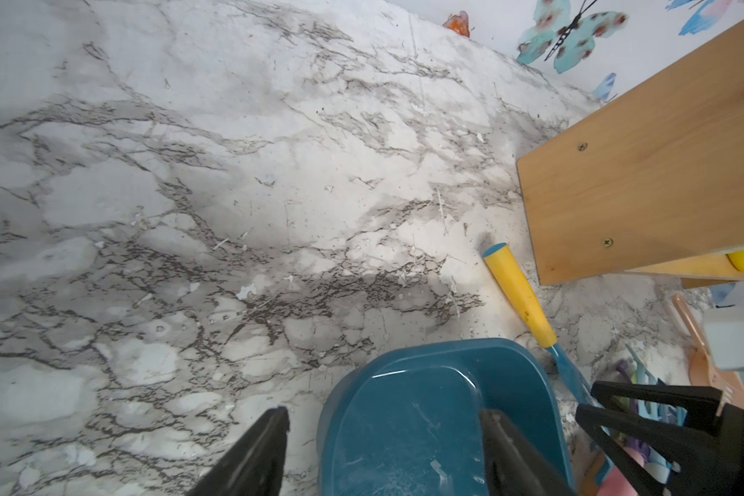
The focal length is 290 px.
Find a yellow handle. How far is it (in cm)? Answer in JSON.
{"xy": [498, 258], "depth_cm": 27.7}
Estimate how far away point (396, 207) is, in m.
0.262
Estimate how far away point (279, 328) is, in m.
0.195
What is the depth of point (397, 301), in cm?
23.9
